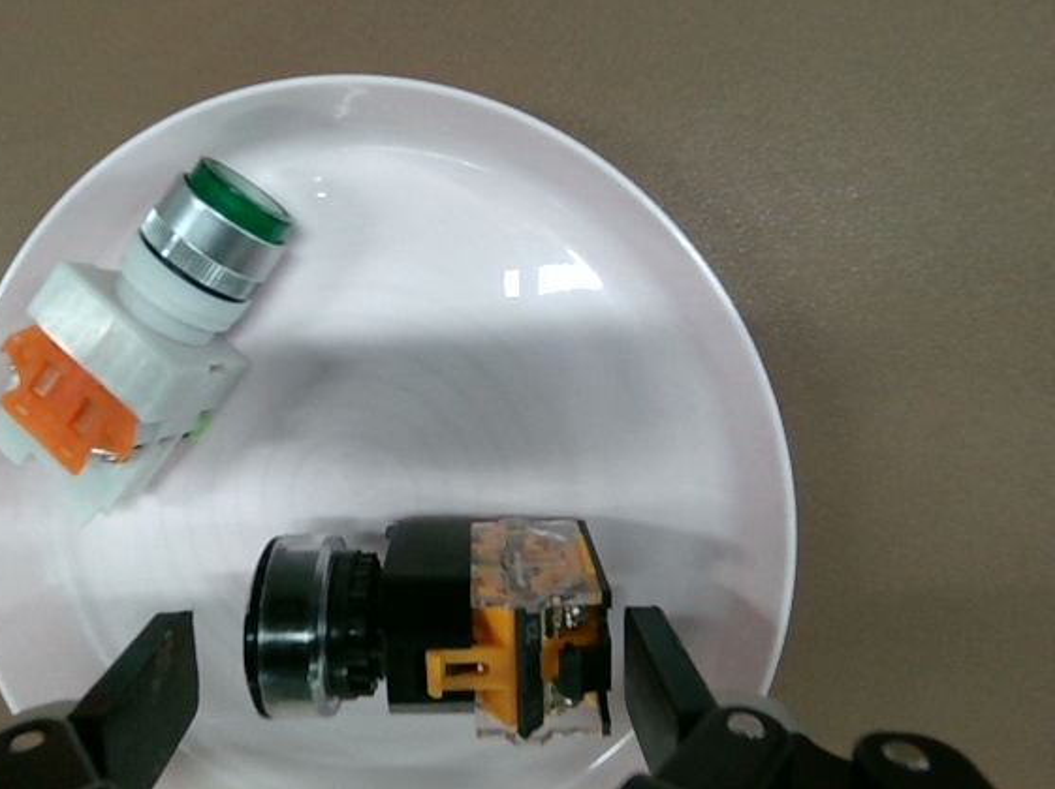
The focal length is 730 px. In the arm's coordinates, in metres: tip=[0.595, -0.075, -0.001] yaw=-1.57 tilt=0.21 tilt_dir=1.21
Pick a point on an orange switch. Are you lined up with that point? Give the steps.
Orange switch: at (425, 628)
Spot straight below the gripper: (409, 622)
Offset right in the picture ≈ 0.011 m
Offset up in the picture ≈ 0.012 m
Picture right, in the arm's axes = (cos(yaw), sin(yaw)) = (cos(-1.57), sin(-1.57)) = (0.001, -1.000)
Picture up, in the arm's axes = (-sin(yaw), cos(yaw)) = (1.000, 0.001)
Move = offset right × picture right + offset up × picture up = 0.011 × (0.001, -1.000) + 0.012 × (1.000, 0.001) = (0.012, -0.011) m
New position = tip + move = (0.595, -0.075) + (0.012, -0.011) = (0.607, -0.086) m
Distance to move = √(0.012² + (-0.011)²) = 0.016 m
Lined up (within 0.02 m)? 0.016 < 0.02, so yes
